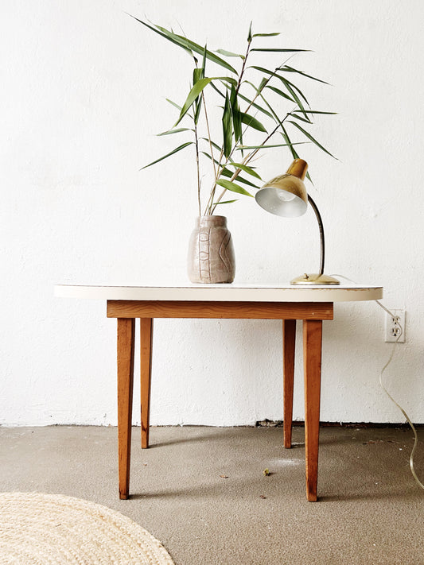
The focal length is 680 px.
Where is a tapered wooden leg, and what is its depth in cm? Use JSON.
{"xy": [124, 400], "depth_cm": 174.2}
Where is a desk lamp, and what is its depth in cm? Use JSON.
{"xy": [292, 207], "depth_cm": 192.8}
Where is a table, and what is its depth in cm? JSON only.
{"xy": [222, 307], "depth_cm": 172.9}
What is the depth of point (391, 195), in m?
2.349
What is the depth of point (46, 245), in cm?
238.1
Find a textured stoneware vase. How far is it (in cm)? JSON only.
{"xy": [211, 251], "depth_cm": 190.2}
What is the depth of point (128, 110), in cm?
236.5
